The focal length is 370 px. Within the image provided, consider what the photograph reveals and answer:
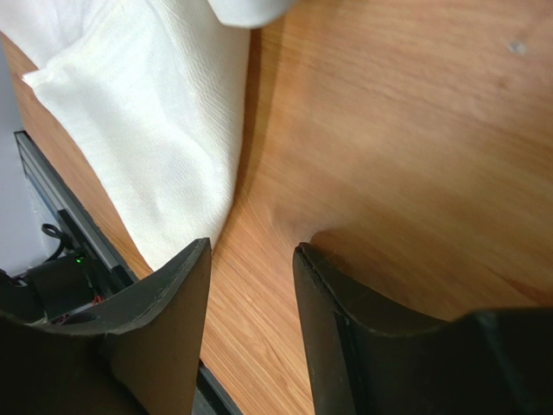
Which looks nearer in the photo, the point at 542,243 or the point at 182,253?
the point at 542,243

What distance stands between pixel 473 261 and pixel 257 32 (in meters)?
0.102

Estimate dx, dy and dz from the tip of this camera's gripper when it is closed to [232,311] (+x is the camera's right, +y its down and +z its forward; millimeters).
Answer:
(-17, 44, 68)

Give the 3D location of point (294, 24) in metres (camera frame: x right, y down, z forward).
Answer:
(0.006, -0.059, 0.120)

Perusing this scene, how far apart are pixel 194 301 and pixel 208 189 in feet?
0.231

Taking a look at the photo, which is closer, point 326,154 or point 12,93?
point 326,154

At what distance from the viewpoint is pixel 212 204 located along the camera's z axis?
0.563ft

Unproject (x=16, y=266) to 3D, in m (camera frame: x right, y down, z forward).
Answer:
(-0.518, 0.118, 0.711)

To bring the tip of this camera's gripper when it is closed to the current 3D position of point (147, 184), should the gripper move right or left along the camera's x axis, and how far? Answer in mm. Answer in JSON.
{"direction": "left", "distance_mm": 66}

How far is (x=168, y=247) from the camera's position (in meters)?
0.209

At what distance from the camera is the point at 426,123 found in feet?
0.328

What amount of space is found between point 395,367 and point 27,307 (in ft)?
1.356

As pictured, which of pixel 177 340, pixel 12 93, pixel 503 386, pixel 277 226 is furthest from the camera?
pixel 12 93

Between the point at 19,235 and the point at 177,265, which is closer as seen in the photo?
the point at 177,265

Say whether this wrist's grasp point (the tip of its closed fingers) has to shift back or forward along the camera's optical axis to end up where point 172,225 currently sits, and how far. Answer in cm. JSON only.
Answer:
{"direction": "forward", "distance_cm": 5.1}

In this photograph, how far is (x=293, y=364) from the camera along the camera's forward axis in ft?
0.612

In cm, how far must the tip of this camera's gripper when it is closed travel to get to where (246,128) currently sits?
5.0

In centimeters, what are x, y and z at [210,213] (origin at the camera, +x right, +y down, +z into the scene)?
(-3.2, 0.3, 17.6)

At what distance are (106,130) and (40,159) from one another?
0.377 m

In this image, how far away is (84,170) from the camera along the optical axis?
354 millimetres

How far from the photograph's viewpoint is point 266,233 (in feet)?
0.548

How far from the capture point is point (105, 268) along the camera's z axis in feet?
1.296

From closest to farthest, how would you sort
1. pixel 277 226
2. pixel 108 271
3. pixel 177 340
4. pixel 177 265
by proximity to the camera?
pixel 177 340 → pixel 177 265 → pixel 277 226 → pixel 108 271

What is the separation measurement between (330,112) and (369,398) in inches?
3.33

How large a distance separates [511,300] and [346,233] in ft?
0.171

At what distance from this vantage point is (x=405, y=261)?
11.9 cm

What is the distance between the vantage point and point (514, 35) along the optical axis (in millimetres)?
80
